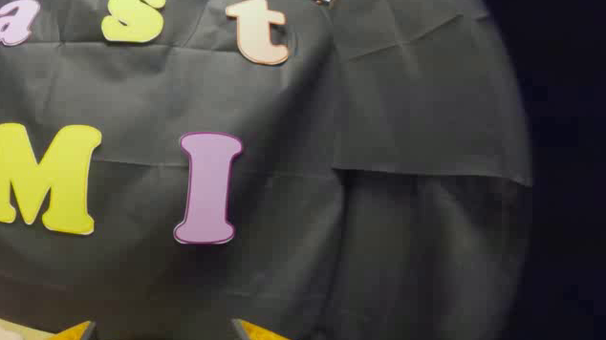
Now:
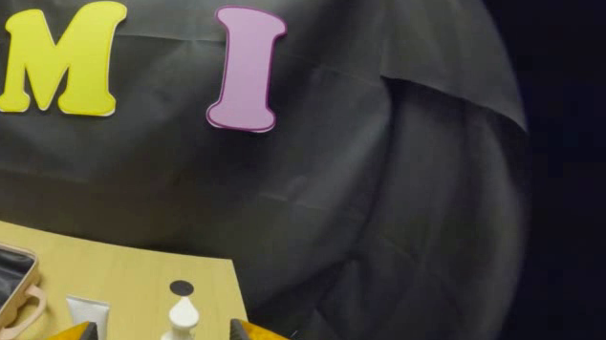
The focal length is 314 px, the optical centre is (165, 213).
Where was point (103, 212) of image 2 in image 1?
[86, 314]
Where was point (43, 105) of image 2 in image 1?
[28, 220]
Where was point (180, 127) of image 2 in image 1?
[150, 245]
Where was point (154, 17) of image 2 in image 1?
[125, 142]
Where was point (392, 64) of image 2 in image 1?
[343, 155]
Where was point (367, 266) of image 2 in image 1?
out of view
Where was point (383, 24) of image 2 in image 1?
[333, 119]
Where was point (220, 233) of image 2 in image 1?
[192, 327]
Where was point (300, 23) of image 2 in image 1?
[255, 137]
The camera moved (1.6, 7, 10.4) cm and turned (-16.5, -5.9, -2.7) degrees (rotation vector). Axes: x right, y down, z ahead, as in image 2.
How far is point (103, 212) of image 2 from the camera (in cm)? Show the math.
Match in image 1: (86, 314)
Lens distortion: too large to triangulate
Depth: about 81.8 cm
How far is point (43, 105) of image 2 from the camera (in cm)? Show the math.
Match in image 1: (28, 220)
Lens distortion: too large to triangulate
Depth: about 69.6 cm
